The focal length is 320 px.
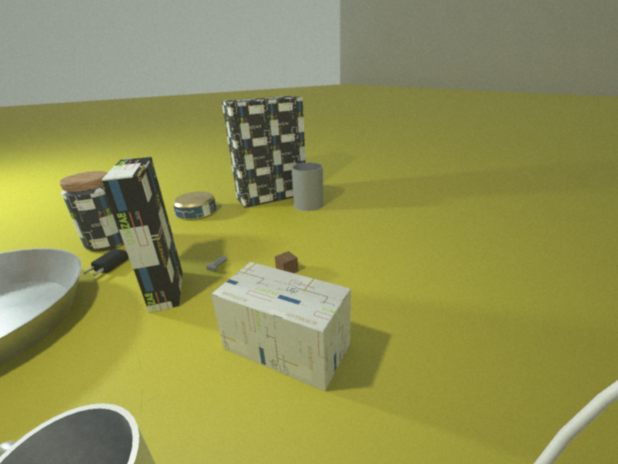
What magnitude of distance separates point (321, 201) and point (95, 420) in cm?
54.3

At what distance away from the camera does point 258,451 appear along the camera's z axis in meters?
0.26

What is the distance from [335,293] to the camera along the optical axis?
0.31 meters

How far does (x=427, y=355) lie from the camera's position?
0.33m

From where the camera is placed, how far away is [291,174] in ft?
2.40

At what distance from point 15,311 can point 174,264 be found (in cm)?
20.8

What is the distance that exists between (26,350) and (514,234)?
71.4 centimetres

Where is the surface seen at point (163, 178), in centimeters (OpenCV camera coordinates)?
(-42.1, -15.6, 94.0)

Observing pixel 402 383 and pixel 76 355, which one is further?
pixel 76 355

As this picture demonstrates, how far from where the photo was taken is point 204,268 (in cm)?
50.4

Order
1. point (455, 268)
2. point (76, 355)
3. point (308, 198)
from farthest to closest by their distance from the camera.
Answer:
point (308, 198) → point (455, 268) → point (76, 355)

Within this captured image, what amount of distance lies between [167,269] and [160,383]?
0.13 metres

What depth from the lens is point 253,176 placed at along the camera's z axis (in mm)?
693

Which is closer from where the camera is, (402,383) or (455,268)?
(402,383)

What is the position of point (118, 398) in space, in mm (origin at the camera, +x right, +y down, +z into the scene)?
(-181, 157, 309)

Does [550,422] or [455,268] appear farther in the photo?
[455,268]

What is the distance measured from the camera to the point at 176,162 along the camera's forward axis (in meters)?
1.10

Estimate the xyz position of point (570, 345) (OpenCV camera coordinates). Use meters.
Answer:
(0.278, 0.121, 0.335)

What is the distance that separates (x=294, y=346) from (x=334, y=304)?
0.05 metres

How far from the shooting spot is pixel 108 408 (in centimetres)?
19.7

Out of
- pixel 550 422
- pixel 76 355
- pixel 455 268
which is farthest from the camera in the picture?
pixel 455 268

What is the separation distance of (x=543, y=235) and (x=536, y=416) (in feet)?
1.24

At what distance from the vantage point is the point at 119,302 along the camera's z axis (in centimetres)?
43.7
